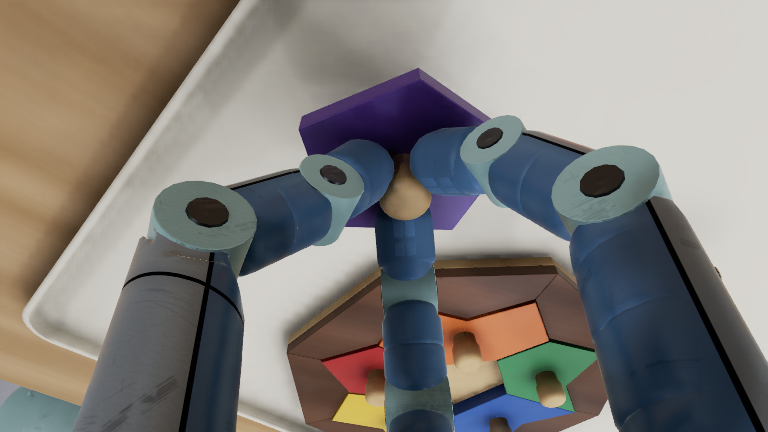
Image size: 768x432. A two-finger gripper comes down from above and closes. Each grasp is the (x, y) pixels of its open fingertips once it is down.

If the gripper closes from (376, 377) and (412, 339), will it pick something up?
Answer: No

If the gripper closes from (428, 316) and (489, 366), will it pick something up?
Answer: Yes

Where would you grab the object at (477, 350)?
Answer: [[430, 345], [499, 336]]

